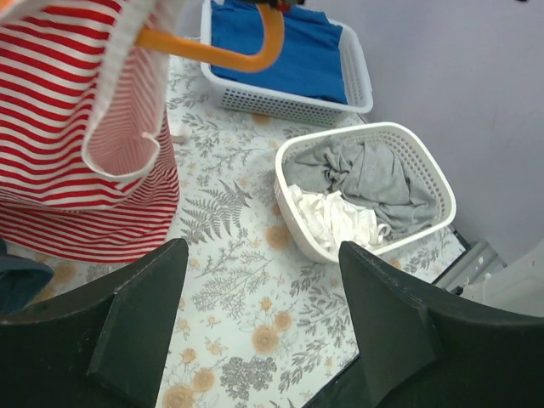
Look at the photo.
Tell me the sideways offset of the striped fabric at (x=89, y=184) relative to the end effector.
1) right by 13.6 cm
2) left by 13.6 cm
Answer: 2)
Does the TCP fall short of the striped fabric after 7 cm along its heading?
1) No
2) Yes
Answer: 2)
